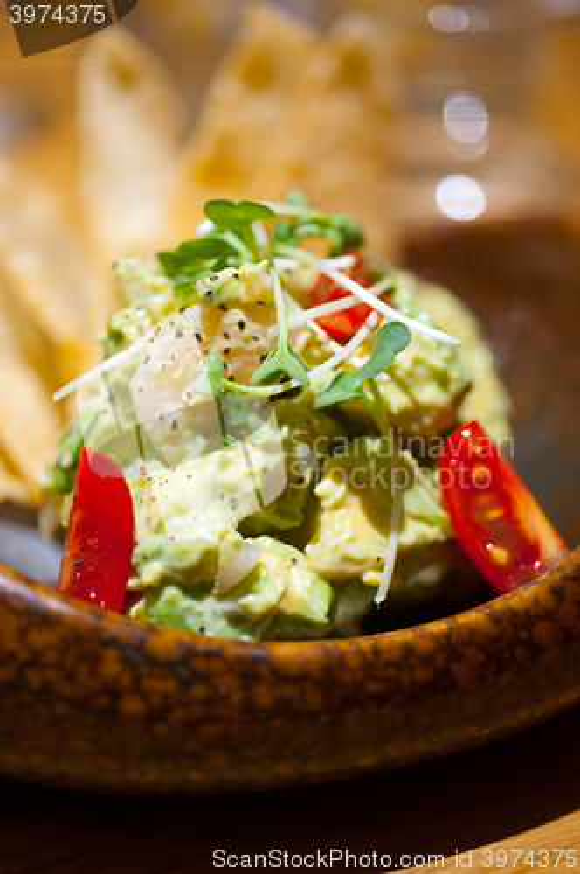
The actual distance between the microgreen sprout seen at [379, 413] and the tortilla chip seen at [339, 130] is close to 128mm.
Measured from the camera, the tortilla chip seen at [339, 130] is 263mm away.
